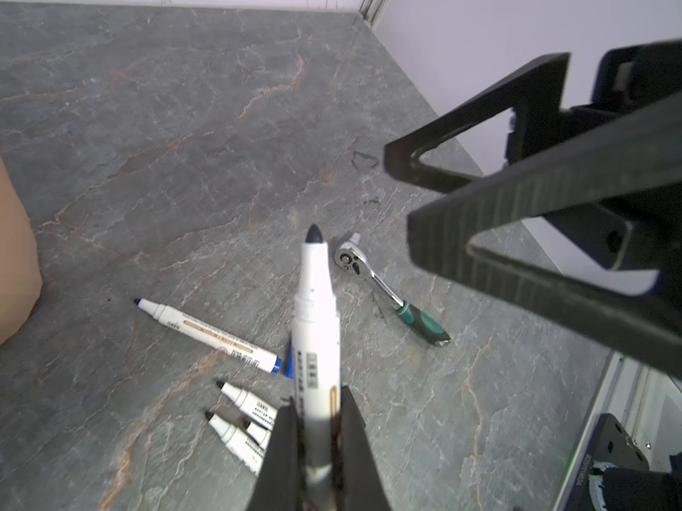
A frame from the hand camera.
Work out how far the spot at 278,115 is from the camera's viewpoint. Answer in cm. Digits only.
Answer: 39
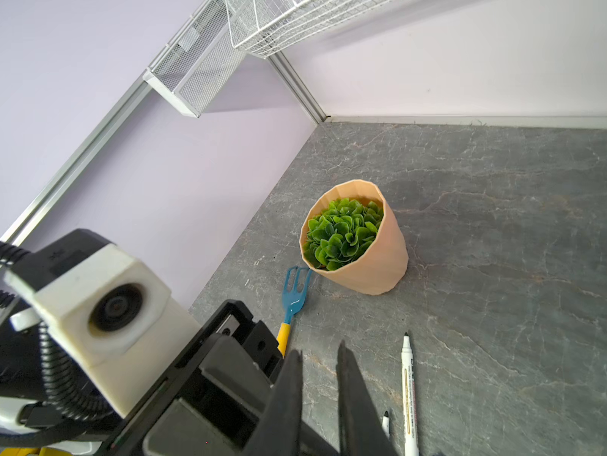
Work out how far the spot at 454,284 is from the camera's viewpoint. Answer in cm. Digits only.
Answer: 33
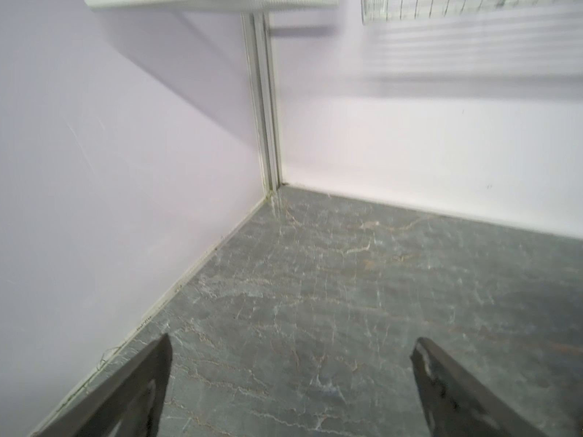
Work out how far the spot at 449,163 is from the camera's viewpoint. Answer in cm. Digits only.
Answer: 42
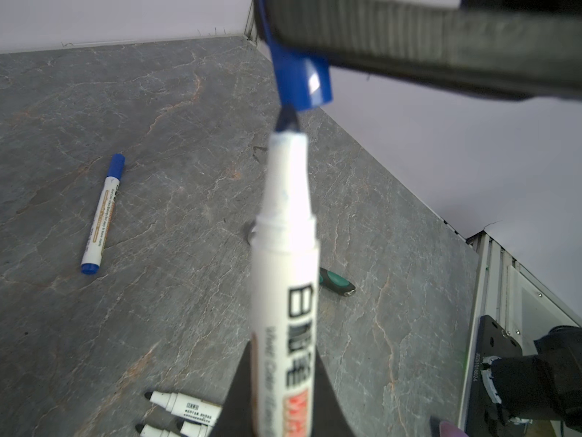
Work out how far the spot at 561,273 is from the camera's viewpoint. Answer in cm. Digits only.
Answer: 54
